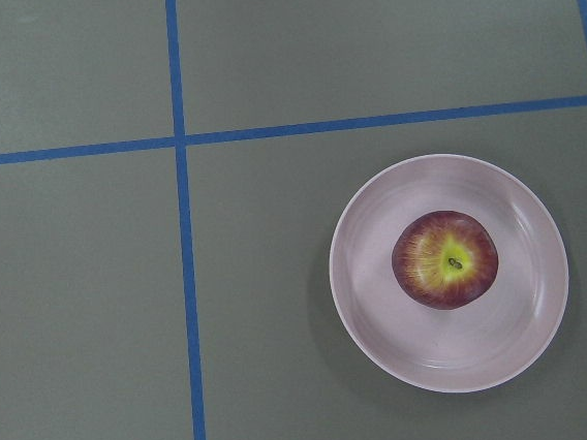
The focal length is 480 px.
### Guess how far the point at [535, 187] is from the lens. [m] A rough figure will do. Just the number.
0.44

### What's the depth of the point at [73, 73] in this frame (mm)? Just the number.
462

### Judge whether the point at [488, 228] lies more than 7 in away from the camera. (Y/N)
Y

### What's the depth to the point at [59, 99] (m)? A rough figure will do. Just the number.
0.46

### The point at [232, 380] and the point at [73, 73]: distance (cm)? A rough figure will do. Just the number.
33

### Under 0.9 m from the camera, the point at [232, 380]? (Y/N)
Y

